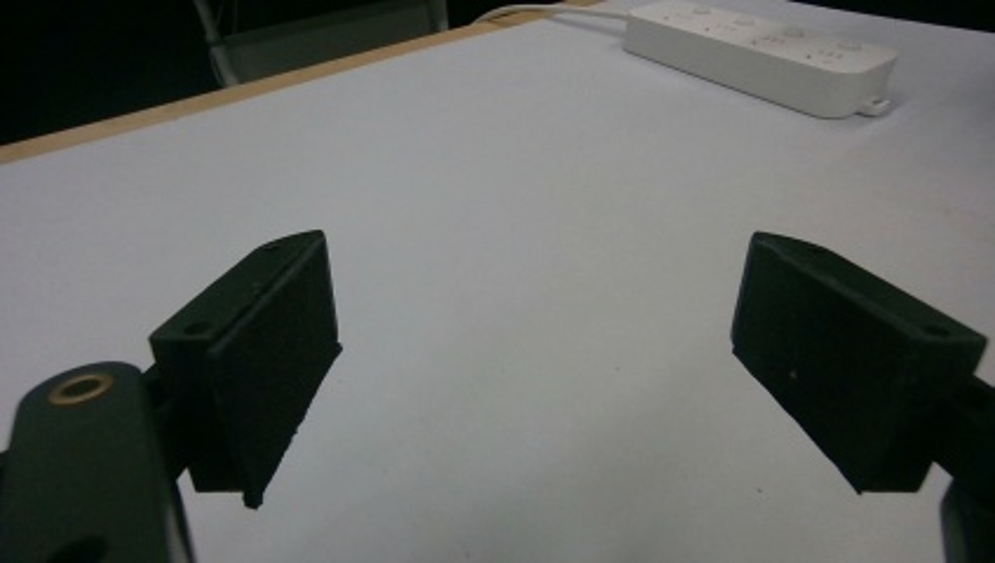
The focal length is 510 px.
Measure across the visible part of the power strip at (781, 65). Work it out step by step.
Actual size ≈ 20.0 cm
Edge pixels: (627, 29), (883, 89)
Size in pixels = √((883 − 627)² + (89 − 29)²) = 263 px
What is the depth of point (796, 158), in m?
0.305
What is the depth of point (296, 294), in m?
0.085
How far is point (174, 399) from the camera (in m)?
0.068
